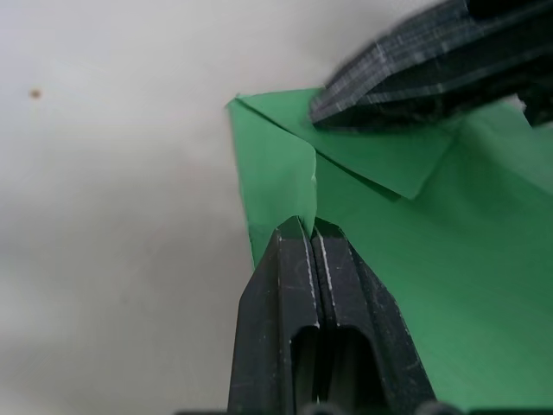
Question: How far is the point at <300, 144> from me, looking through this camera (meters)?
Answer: 0.12 m

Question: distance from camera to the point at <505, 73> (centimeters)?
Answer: 9 cm

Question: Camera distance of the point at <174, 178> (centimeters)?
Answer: 11 cm

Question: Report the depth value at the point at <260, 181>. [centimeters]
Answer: 11 cm

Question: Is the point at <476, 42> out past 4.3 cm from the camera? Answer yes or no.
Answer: yes

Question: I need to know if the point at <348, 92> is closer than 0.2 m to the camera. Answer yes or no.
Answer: yes

